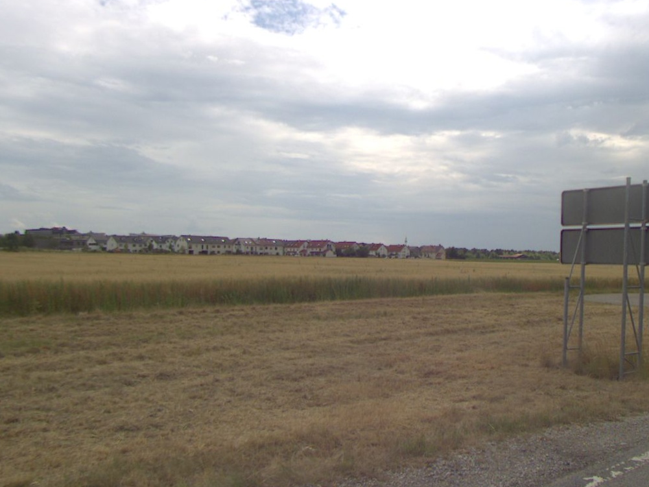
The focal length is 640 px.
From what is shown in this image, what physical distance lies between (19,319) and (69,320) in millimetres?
1092

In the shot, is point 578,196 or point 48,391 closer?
point 48,391

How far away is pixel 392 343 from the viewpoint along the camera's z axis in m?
12.6

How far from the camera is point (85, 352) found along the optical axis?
11.1m

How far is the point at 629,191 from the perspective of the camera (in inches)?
365

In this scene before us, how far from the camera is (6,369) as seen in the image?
9.70m

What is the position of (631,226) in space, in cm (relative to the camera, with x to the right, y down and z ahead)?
(464, -25, 936)

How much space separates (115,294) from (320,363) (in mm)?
10933

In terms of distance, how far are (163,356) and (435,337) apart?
19.3 ft

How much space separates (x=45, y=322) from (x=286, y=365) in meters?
7.72

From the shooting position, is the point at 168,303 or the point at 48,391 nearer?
the point at 48,391

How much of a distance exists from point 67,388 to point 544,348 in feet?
27.1

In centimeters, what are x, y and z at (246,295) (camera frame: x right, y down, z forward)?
(-266, 174, 2236)

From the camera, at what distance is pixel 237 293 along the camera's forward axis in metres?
22.3

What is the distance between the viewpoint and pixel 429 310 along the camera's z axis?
1964 cm

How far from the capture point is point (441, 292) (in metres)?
28.4

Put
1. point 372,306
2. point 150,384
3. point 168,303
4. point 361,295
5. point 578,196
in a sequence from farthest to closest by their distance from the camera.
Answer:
1. point 361,295
2. point 372,306
3. point 168,303
4. point 578,196
5. point 150,384

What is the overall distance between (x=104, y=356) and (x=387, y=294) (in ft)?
60.2

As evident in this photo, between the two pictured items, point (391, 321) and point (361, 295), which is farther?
point (361, 295)

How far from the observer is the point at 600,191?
1038 cm

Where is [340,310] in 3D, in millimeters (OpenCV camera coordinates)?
(512, 2022, 19902)

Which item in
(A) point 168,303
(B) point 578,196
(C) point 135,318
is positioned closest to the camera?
(B) point 578,196

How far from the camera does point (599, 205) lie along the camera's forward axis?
10.4m
